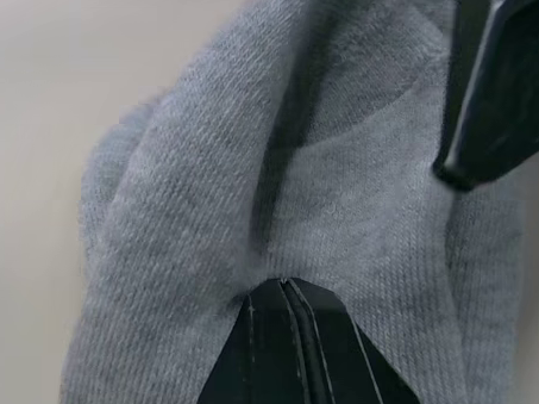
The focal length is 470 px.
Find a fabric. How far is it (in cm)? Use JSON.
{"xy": [282, 162], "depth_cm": 10.9}
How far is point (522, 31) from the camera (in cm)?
6.6
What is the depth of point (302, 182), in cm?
10.8
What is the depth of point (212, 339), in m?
0.084
